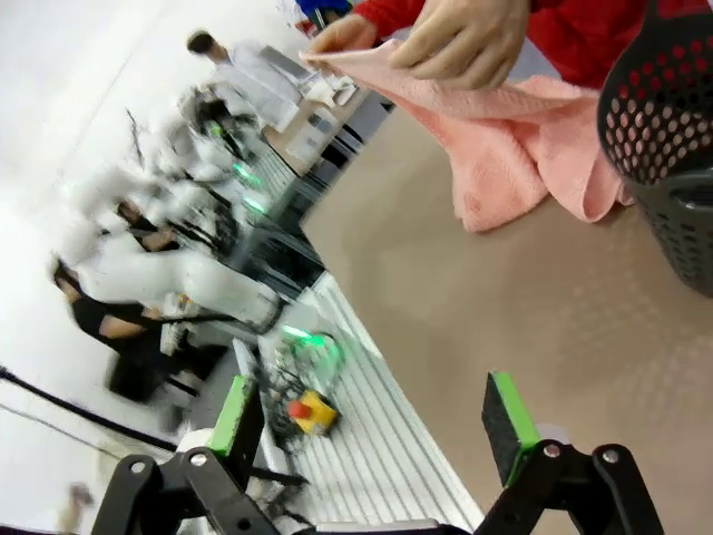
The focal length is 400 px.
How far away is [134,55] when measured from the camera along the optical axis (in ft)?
8.875

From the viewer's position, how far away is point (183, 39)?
2821mm

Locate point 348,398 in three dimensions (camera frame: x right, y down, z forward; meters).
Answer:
(-0.022, 0.281, 0.887)

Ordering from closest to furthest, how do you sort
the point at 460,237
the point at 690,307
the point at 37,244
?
1. the point at 690,307
2. the point at 460,237
3. the point at 37,244

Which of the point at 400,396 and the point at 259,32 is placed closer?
the point at 400,396

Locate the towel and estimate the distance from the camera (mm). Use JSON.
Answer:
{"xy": [502, 155], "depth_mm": 599}

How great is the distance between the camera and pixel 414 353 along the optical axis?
61.7 centimetres

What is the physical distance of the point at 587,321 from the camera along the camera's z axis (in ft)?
1.414

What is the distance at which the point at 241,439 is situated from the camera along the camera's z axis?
4.31 inches

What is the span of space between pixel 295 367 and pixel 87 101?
3.219 m

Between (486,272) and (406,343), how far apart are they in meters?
0.171

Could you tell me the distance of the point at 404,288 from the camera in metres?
0.709

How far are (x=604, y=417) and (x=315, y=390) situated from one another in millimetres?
741

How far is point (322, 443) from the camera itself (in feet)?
2.864

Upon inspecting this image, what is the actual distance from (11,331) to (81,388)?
71.3 centimetres

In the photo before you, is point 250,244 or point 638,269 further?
point 250,244

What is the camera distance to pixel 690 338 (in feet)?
1.059

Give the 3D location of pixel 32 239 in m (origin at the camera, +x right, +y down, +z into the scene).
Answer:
(-2.928, -0.320, 2.788)

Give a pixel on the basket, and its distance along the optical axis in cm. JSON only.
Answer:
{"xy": [668, 134], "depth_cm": 33.7}
